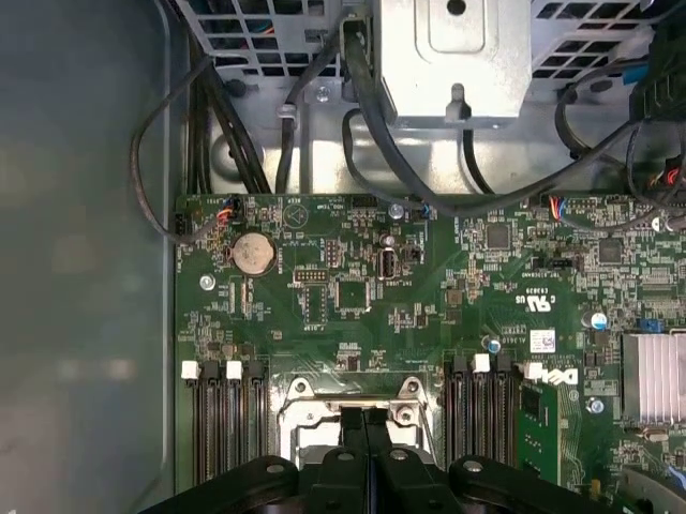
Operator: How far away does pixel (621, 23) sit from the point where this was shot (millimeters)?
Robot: 174 millimeters
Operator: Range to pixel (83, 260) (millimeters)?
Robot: 139 millimeters
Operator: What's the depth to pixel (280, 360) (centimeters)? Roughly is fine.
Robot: 21 centimeters
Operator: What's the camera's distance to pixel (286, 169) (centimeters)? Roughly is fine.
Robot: 23 centimeters
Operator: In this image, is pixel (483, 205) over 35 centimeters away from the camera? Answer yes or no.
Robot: No
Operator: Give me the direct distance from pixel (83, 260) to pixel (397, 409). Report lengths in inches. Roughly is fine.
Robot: 6 inches
